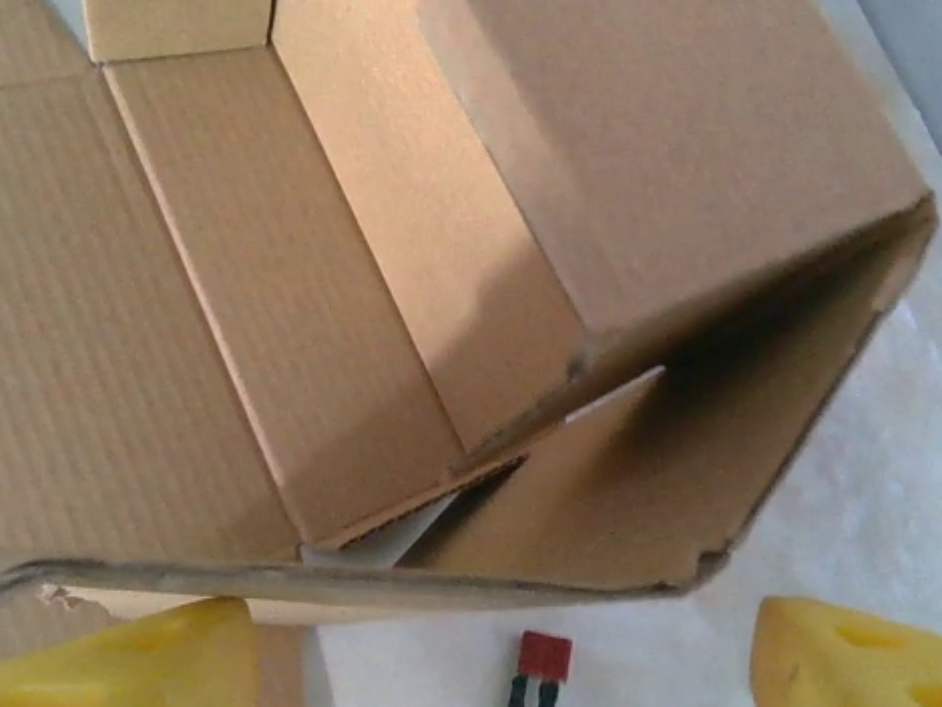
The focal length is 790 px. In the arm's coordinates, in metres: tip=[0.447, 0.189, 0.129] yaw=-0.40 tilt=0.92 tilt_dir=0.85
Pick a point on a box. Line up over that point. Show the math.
Box: pixel (223, 298)
Where the gripper would land: (322, 661)
Error right in the picture ≈ -0.035 m
Error up in the picture ≈ 0.090 m
Picture right, in the arm's axes = (cos(yaw), sin(yaw)) = (cos(-0.40), sin(-0.40)) = (0.921, -0.389)
Picture up, in the arm's axes = (-sin(yaw), cos(yaw)) = (0.389, 0.921)
Move = error right × picture right + error up × picture up = -0.035 × (0.921, -0.389) + 0.090 × (0.389, 0.921) = (0.003, 0.097) m
Target = tip + move = (0.447, 0.189) + (0.003, 0.097) = (0.450, 0.286) m
Length of the move = √(0.003² + 0.097²) = 0.097 m
Lined up before the move (within 0.02 m)? 0.097 ≥ 0.02, so no
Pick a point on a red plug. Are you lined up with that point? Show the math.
Red plug: pixel (545, 655)
Where the gripper would land: (322, 661)
Error right in the picture ≈ 0.056 m
Error up in the picture ≈ 0.002 m
Picture right, in the arm's axes = (cos(yaw), sin(yaw)) = (cos(-0.40), sin(-0.40)) = (0.921, -0.389)
Picture up, in the arm's axes = (-sin(yaw), cos(yaw)) = (0.389, 0.921)
Move = error right × picture right + error up × picture up = 0.056 × (0.921, -0.389) + 0.002 × (0.389, 0.921) = (0.052, -0.020) m
Target = tip + move = (0.447, 0.189) + (0.052, -0.020) = (0.499, 0.169) m
Length of the move = √(0.052² + (-0.020)²) = 0.056 m
Lined up (within 0.02 m)? 0.056 ≥ 0.02, so no
